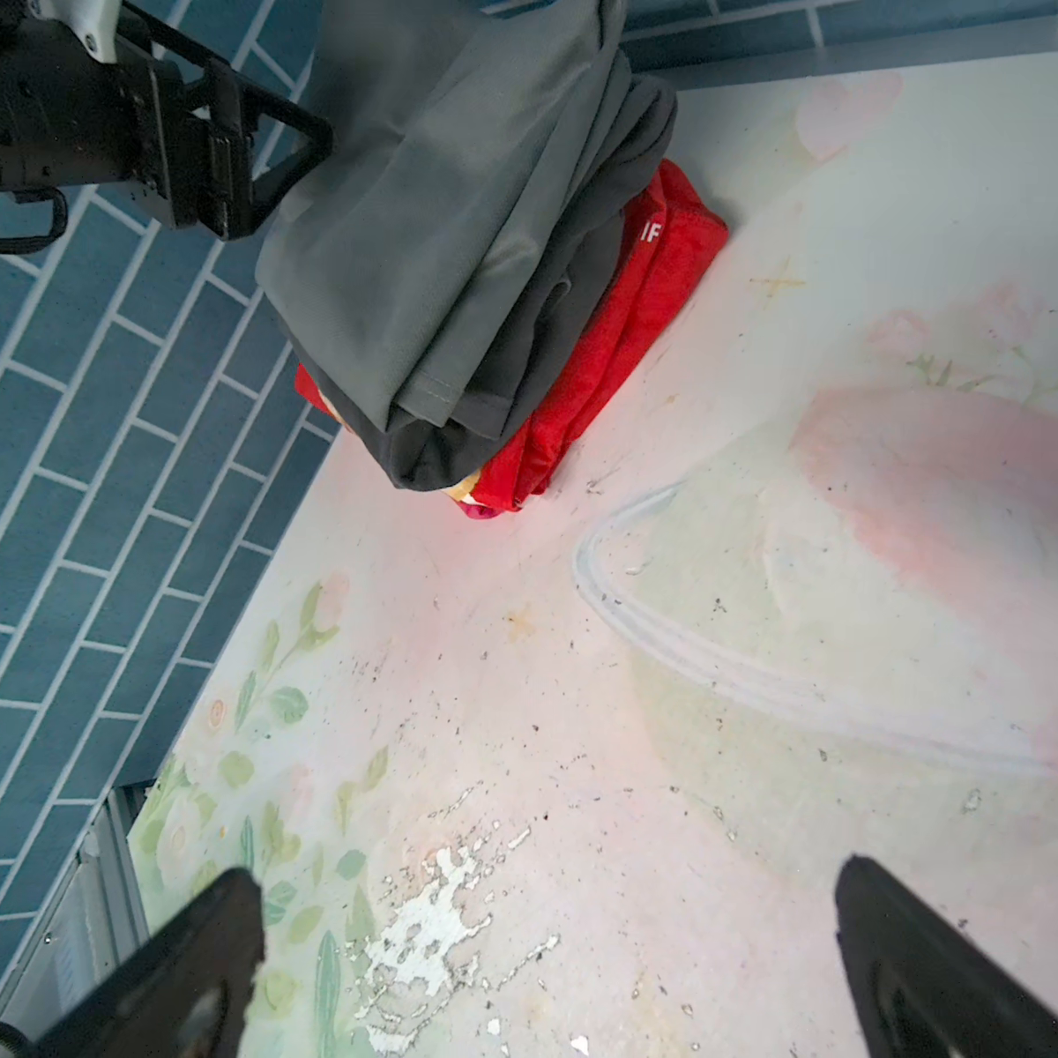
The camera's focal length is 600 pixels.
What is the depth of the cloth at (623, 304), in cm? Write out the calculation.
Actual span ≈ 19.8 cm
Endpoints: (490, 508), (696, 194)
Span in pixels = √((696 - 490)² + (508 - 194)²) = 376 px
Depth = focal length · actual span / span in pixels = 600 · 19.8 / 376 = 31.6 cm
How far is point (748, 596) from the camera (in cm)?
27.1
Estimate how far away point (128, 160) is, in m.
0.253
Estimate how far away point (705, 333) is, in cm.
32.7
